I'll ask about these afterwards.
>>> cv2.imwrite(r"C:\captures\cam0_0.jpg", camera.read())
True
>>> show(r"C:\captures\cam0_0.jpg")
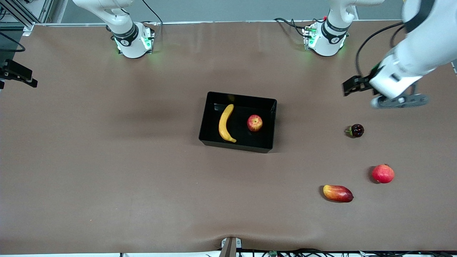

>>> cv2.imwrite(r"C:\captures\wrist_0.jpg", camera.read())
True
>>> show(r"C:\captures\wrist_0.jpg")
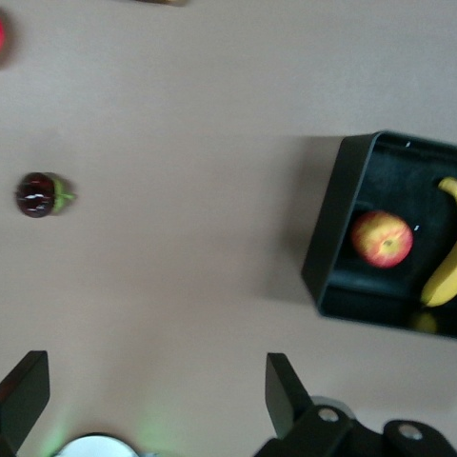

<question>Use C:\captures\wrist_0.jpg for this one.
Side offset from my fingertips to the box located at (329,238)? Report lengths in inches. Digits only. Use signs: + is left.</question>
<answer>-8</answer>
